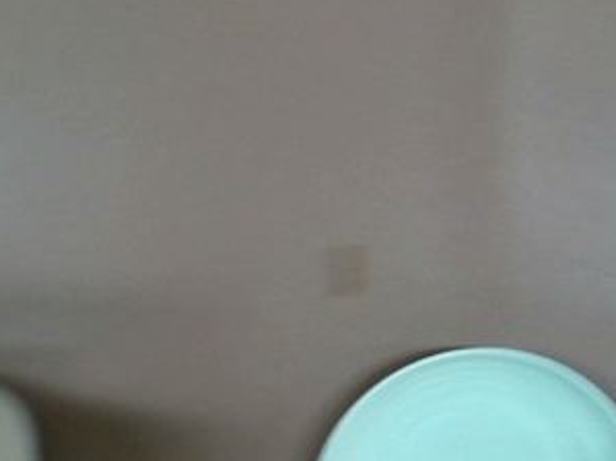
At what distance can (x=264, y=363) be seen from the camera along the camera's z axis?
0.481 metres

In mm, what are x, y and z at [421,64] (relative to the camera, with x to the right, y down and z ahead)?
(67, -98, 480)

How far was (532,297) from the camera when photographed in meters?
0.475

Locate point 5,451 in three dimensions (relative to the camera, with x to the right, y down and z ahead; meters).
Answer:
(-0.164, 0.120, 0.426)

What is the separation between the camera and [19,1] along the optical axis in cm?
48.9

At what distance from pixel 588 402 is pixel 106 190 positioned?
0.311 meters

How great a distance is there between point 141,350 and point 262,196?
0.391 feet

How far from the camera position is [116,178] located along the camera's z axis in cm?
48.5

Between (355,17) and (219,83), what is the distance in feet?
0.293

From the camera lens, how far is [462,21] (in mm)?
479

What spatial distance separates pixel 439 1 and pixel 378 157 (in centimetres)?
9.9

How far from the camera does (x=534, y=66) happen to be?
0.477 m

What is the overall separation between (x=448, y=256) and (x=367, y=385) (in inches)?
3.62

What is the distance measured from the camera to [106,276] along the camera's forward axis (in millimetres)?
484

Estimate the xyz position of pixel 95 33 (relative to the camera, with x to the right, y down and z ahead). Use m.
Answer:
(-0.126, -0.116, 0.487)

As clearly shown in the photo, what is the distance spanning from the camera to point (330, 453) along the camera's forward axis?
0.457m

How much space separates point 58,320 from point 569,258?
1.019ft

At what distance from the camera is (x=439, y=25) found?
1.574ft
